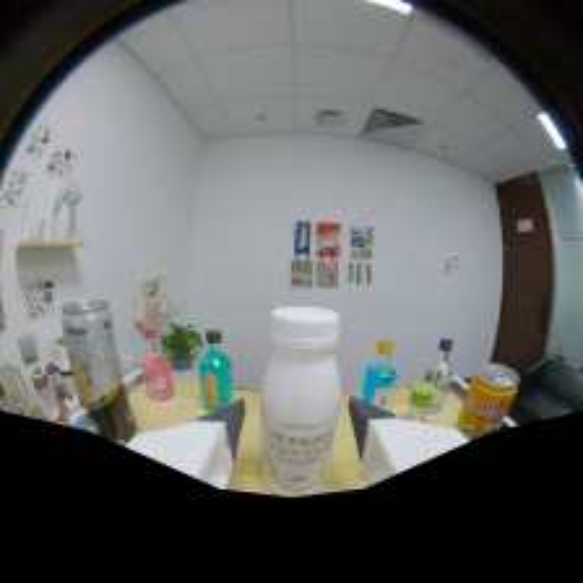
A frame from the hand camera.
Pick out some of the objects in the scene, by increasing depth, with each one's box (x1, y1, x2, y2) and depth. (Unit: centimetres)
- clear glass bottle: [401, 383, 437, 422], 12.1 cm
- small bottle green cap: [409, 383, 437, 409], 12.1 cm
- clear glass bottle: [424, 338, 453, 414], 21.5 cm
- clear glass bottle: [362, 341, 398, 411], 22.1 cm
- clear glass bottle: [198, 331, 234, 411], 23.1 cm
- pink glass bottle: [143, 328, 174, 401], 23.7 cm
- small bottle green cap: [206, 331, 221, 344], 24.0 cm
- green potted plant: [161, 323, 203, 370], 128.3 cm

